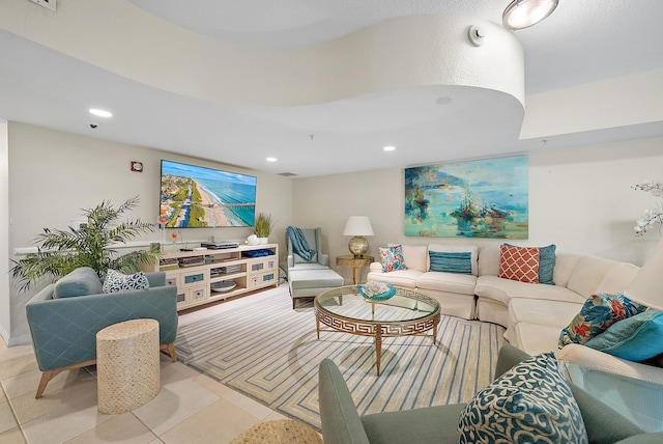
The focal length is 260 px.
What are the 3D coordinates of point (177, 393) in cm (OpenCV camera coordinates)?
(-106, 118, 177)

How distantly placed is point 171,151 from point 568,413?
4342 mm

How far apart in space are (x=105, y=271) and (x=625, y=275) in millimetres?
4603

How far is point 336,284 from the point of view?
3.53 metres

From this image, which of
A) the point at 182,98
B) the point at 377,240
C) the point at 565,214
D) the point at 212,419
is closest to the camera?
the point at 212,419

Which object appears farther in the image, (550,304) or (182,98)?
(550,304)

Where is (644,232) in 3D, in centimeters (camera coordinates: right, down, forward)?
(342, 12, 280)

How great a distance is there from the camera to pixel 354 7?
1.52 metres

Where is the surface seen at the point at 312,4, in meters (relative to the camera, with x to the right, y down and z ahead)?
(-0.11, -1.27, 1.50)

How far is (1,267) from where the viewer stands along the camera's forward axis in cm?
260

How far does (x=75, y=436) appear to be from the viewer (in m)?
1.41

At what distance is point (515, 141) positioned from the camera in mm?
2982

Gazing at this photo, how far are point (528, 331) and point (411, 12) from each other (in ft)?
7.39

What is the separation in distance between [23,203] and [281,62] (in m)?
2.89

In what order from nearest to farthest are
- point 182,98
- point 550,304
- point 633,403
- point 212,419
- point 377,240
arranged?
1. point 633,403
2. point 212,419
3. point 182,98
4. point 550,304
5. point 377,240

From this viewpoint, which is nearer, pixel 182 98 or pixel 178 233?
pixel 182 98

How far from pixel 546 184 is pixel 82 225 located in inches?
208

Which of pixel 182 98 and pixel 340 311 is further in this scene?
pixel 340 311

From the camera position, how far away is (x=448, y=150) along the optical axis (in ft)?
11.2

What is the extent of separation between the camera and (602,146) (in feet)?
9.92

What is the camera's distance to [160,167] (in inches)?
139

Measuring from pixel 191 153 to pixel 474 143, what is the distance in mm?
3722

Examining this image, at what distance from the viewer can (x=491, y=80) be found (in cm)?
165
